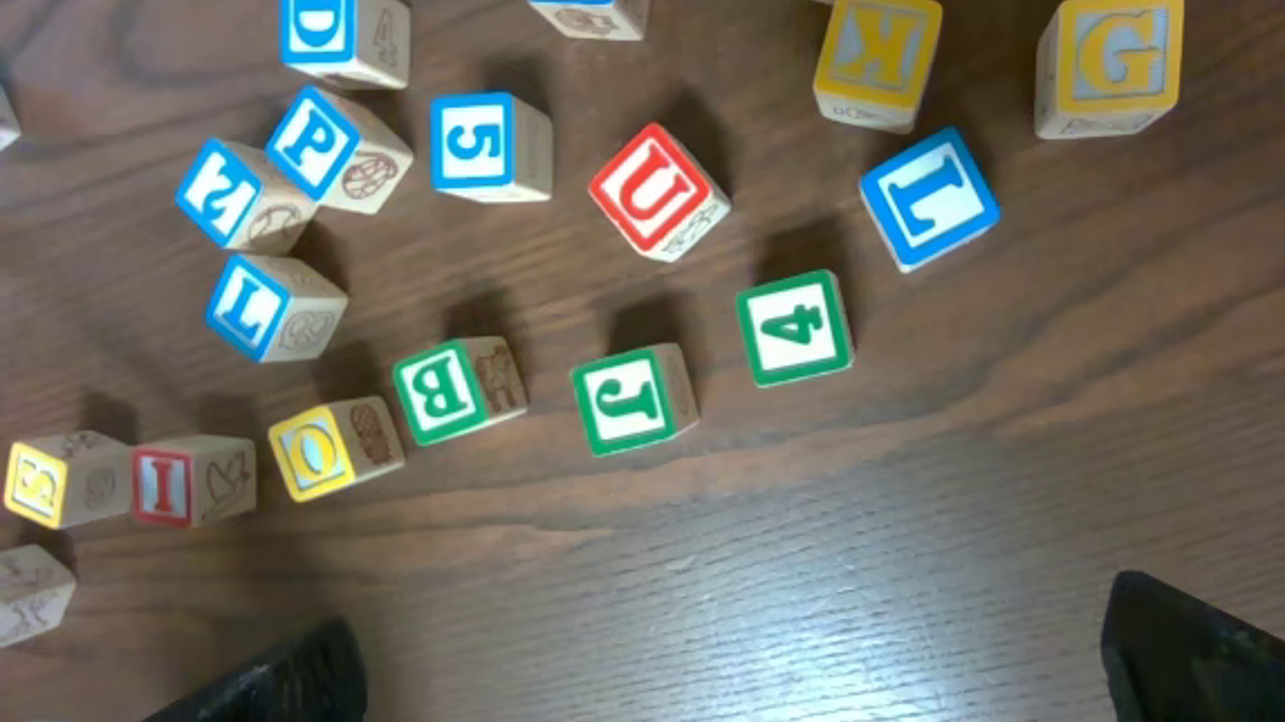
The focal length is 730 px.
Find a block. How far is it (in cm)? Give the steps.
Location: (929, 200)
Edges: (877, 227), (980, 172)
Span in pixels = sqrt((980 - 877)^2 + (227 - 172)^2) = 117 px
Physical span: about 3.1 cm
Depth = focal length * physical span / span in pixels = 730 * 3.1 / 117 = 19.3 cm
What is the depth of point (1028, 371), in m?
0.233
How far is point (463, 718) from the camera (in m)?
0.294
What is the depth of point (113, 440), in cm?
32.1
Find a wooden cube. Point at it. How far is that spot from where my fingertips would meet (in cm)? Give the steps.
Where the fingertips would meet: at (709, 658), depth: about 9.5 cm
Wooden cube: at (68, 480), depth: about 29.3 cm
Ahead = object depth - fingertip depth = 29.3 - 9.5 = 19.8 cm
Right of the fingertips: about -26.1 cm
Down from the fingertips: about 0.2 cm
Straight-line distance = sqrt(ahead^2 + right^2 + down^2) = sqrt(19.8^2 + (-26.1)^2 + 0.2^2) = 32.8 cm
